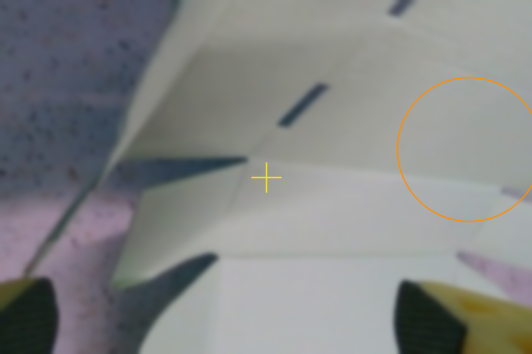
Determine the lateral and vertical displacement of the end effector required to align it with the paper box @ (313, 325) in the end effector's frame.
Right: 3.7 cm, down: 8.6 cm
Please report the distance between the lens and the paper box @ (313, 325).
19.2 cm
